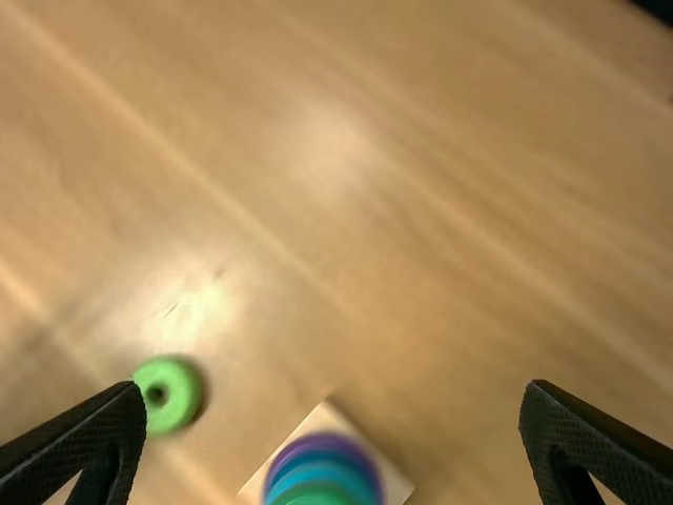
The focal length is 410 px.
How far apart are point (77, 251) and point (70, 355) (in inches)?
3.19

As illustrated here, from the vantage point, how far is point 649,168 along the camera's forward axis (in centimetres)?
31.5

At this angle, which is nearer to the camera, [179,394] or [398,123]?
[179,394]

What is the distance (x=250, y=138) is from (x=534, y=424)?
0.301 m

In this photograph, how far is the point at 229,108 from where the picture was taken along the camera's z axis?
1.119 ft

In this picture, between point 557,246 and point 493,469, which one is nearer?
point 493,469

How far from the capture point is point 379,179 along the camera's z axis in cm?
32.4

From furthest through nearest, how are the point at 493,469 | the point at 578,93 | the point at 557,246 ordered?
the point at 578,93 > the point at 557,246 > the point at 493,469

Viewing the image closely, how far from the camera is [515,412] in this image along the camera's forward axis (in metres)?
0.289

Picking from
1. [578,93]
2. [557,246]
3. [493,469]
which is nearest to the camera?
[493,469]

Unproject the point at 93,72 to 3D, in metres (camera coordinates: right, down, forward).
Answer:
(-0.208, -0.160, 0.354)

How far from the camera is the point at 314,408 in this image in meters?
0.279

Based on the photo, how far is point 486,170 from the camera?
0.321 metres

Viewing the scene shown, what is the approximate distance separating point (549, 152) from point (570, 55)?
3.48 inches

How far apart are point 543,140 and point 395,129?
117 millimetres

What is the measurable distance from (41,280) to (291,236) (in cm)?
20.4

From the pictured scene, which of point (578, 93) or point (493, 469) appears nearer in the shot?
point (493, 469)

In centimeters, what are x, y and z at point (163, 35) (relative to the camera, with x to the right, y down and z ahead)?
(-14.7, -19.3, 35.6)

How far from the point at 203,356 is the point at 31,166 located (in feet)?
0.724

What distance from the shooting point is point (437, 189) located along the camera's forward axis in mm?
321

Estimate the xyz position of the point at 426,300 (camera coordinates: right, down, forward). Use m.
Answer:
(0.072, 0.035, 0.306)

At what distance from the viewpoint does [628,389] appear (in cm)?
28.8

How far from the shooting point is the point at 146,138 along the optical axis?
34.1cm
